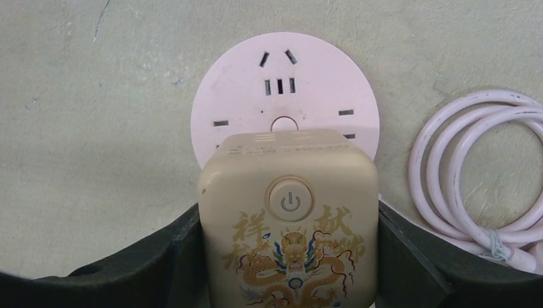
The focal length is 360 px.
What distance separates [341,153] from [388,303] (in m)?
0.051

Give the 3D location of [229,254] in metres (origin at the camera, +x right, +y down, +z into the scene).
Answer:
(-0.013, 0.031, 0.112)

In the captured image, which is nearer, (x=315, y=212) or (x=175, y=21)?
(x=315, y=212)

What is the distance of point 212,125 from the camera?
192 mm

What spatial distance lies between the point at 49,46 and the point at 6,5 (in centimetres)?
3.3

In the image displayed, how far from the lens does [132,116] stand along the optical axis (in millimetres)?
226

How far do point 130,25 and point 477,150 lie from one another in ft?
0.726

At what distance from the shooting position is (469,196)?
0.213 meters

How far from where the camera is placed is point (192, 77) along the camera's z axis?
21.8 centimetres

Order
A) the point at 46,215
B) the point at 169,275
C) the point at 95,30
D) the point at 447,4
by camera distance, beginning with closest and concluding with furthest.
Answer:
the point at 169,275
the point at 447,4
the point at 95,30
the point at 46,215

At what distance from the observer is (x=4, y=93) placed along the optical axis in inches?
9.11

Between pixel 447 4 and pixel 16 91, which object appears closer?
pixel 447 4

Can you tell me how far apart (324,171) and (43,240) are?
223 mm

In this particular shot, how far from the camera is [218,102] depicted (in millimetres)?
189

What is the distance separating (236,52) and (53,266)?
19.1 centimetres

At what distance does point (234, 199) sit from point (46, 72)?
7.23 inches

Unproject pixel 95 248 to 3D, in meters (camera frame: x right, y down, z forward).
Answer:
(-0.116, 0.062, 0.244)

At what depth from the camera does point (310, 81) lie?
183 mm

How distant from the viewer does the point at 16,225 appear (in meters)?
0.246

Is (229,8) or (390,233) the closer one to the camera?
(390,233)

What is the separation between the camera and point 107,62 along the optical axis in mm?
221

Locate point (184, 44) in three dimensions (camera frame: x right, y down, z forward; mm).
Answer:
(-51, -65, 215)

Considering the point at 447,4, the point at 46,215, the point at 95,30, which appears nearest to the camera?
the point at 447,4
